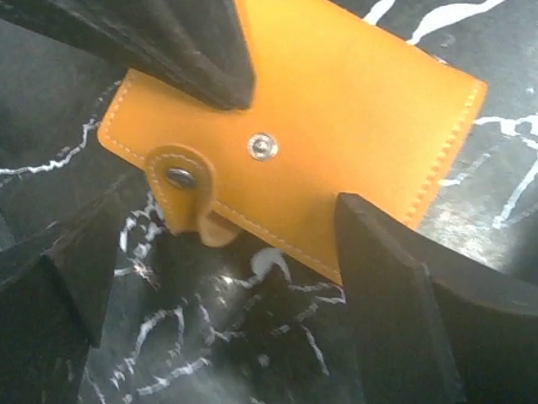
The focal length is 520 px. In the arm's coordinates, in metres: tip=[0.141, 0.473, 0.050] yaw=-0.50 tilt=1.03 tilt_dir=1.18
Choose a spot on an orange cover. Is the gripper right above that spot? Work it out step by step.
Orange cover: at (365, 108)
Where the gripper would land: (235, 205)
Error right in the image ≈ 0.040 m
Error up in the image ≈ 0.029 m
Image right, in the arm's axes = (cos(yaw), sin(yaw)) = (cos(-0.50), sin(-0.50)) = (0.878, -0.479)
Image up, in the arm's axes = (-sin(yaw), cos(yaw)) = (0.479, 0.878)
Move = error right * image right + error up * image up = 0.040 * (0.878, -0.479) + 0.029 * (0.479, 0.878) = (0.049, 0.006) m
New position = tip + move = (0.141, 0.473) + (0.049, 0.006) = (0.190, 0.479) m
Length of the move = sqrt(0.049^2 + 0.006^2) = 0.049 m
Lined up (within 0.02 m)? 0.049 >= 0.02, so no
